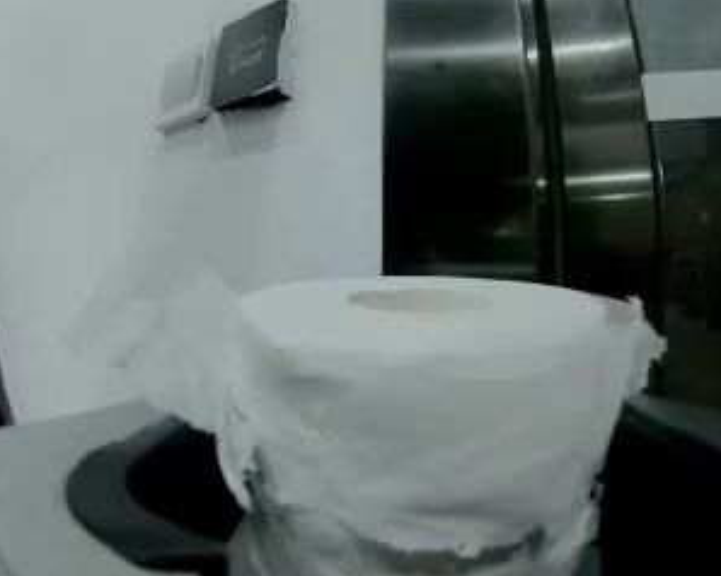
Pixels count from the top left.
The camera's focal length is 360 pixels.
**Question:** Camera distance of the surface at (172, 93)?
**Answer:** 334 mm

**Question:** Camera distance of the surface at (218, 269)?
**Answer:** 320 mm

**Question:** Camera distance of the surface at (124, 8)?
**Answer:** 423 mm

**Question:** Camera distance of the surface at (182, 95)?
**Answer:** 325 mm

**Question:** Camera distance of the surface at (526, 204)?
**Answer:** 142 mm

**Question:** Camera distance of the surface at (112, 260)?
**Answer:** 430 mm

